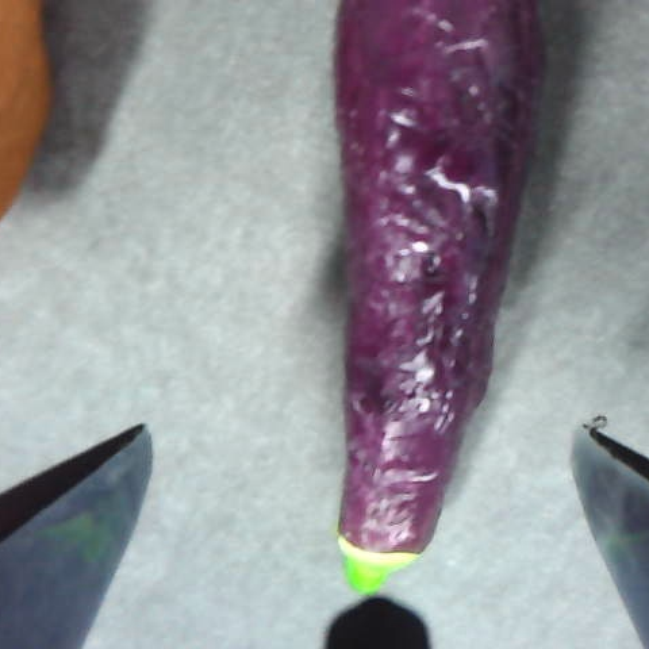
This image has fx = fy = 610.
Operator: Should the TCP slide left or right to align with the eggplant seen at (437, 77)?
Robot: I'd say right.
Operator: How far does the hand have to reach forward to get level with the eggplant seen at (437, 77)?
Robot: 1.4 centimetres from the fingertips.
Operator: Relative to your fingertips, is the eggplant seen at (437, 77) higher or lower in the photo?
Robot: In the photo, the eggplant seen at (437, 77) appears higher than the fingertips.
